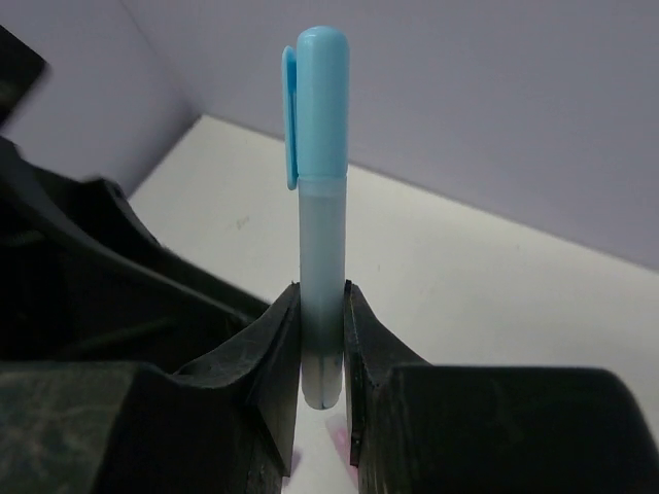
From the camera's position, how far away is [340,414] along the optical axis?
0.492 m

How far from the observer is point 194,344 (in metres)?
0.139

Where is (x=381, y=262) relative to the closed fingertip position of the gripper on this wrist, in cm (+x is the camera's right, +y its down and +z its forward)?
(6.8, 0.7, 42.8)

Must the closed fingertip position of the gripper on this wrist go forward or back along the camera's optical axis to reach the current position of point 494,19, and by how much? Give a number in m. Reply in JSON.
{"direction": "forward", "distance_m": 0.202}

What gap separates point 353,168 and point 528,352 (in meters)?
0.376

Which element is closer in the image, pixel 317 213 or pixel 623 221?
pixel 317 213

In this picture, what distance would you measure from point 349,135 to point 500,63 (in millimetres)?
272

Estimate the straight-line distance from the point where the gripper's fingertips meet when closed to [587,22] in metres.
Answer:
0.324

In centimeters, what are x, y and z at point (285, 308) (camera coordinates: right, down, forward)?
(-1.5, 1.8, 11.8)

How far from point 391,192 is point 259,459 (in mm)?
582

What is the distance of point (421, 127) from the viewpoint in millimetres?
518

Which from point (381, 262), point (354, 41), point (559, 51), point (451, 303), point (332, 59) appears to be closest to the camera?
point (332, 59)

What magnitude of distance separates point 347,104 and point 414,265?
0.464m

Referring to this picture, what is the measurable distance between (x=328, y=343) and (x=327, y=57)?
0.087 m

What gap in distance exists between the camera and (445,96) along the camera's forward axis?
45.4 cm

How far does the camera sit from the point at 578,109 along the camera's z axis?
379 mm

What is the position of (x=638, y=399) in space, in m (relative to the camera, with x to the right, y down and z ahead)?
(0.326, 0.167, 0.432)

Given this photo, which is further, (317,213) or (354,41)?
(354,41)

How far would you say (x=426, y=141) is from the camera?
0.534m

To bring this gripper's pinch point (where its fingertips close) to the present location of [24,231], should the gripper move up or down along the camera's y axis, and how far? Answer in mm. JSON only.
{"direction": "up", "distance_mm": 23}

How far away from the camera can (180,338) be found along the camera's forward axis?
0.138m

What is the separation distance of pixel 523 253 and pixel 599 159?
16.3 cm

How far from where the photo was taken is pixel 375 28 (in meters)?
0.429

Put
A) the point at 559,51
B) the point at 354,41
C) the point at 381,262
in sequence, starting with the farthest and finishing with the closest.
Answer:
the point at 381,262 > the point at 354,41 > the point at 559,51

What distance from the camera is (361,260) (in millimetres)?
586

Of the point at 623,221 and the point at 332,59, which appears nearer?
the point at 332,59

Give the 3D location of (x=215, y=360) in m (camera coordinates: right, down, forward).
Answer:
(-0.024, 0.023, 0.080)
